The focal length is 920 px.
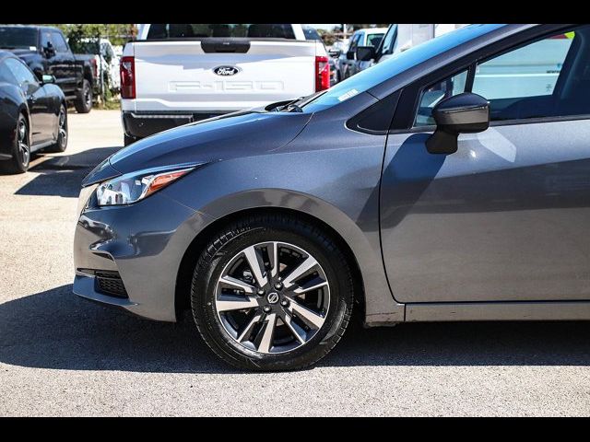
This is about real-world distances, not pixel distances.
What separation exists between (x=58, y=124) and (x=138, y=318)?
920cm

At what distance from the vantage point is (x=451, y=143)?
4281mm

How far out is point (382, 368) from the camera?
4520 mm

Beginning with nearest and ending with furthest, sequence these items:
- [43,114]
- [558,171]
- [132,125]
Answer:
[558,171] → [132,125] → [43,114]

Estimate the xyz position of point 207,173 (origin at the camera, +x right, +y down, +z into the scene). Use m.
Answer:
(-0.41, -0.22, 4.32)

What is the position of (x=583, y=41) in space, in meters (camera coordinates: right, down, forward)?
(1.46, -0.91, 4.67)

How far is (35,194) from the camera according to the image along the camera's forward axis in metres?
9.75

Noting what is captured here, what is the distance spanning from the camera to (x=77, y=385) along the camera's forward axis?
4.29 meters

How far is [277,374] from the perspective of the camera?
14.6ft

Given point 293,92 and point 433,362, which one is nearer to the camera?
point 433,362

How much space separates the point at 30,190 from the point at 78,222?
5733 mm

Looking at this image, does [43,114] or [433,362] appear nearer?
[433,362]

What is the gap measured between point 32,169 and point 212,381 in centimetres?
810

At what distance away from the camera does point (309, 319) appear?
4.41 metres

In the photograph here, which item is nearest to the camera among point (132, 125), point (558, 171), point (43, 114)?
point (558, 171)

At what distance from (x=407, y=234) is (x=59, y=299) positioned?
249 cm

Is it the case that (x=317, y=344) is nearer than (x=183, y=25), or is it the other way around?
(x=317, y=344)

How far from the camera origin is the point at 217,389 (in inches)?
167

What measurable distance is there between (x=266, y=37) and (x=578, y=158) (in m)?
6.16

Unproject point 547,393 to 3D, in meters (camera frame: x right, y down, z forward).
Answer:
(1.13, 0.78, 4.15)

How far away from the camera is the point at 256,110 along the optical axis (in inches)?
202

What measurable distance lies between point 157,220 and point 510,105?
1770 mm

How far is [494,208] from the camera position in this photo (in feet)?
14.0
